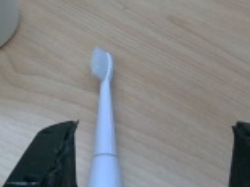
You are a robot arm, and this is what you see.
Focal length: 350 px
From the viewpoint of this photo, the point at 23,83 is 257 millimeters away.
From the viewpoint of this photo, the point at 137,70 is 265 millimeters away.
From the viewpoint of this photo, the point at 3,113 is 244 millimeters away.
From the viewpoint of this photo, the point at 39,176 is 72 millimeters away.
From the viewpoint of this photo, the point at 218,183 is 220 millimeters away.
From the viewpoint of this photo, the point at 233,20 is 292 millimeters away.
